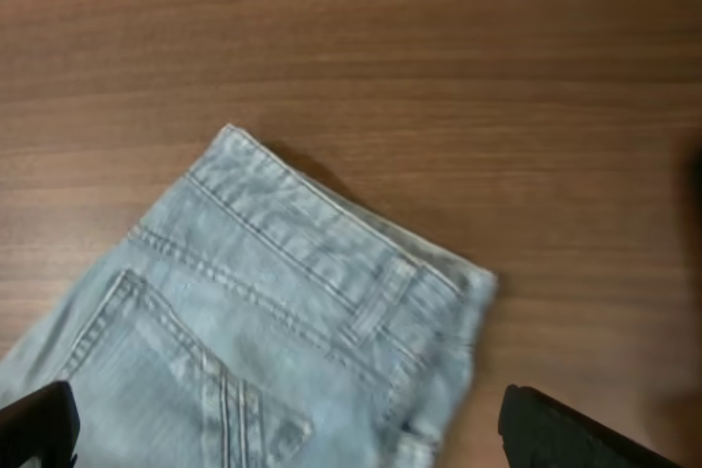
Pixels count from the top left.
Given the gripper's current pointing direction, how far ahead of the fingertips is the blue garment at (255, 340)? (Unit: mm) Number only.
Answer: 113
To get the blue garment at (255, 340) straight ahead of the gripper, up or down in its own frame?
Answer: down
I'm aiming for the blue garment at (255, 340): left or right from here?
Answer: left
